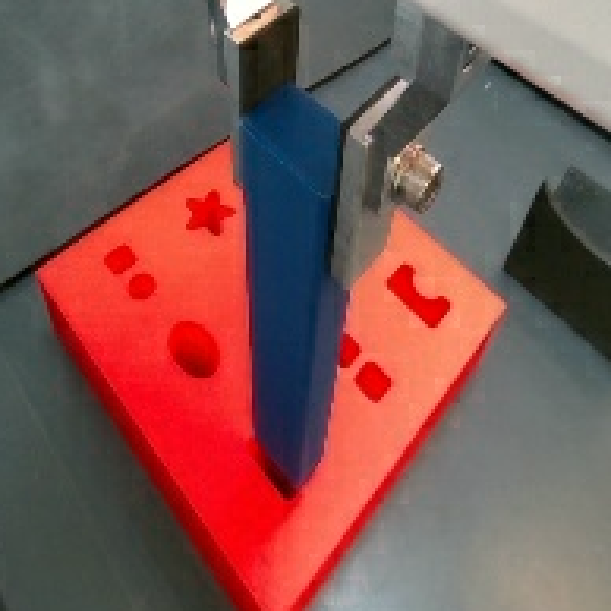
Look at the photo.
Check: the bar at pixel column 285, row 281 nearer than 0.3 m to camera?
yes
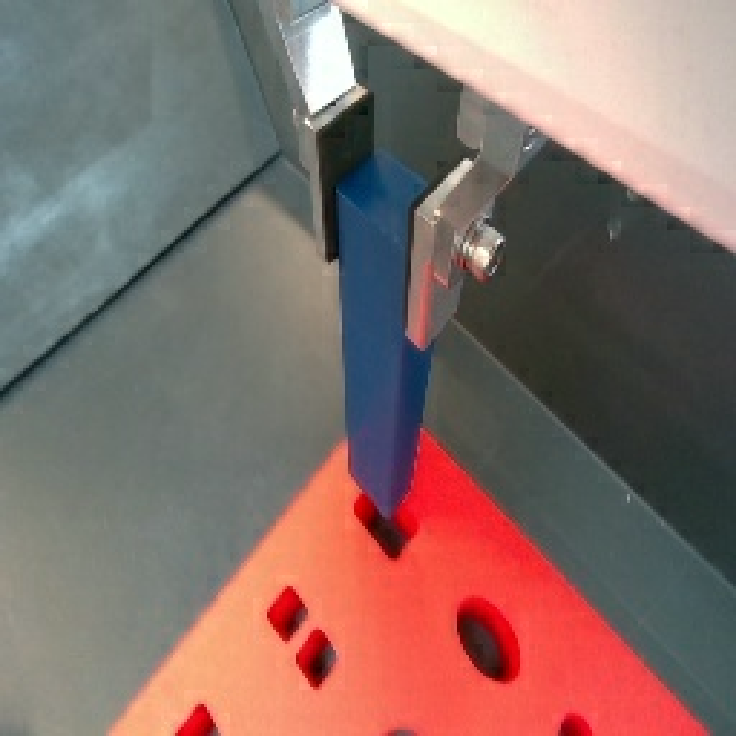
Check: the bar at pixel column 375, row 320 nearer than 0.2 m to camera?
yes
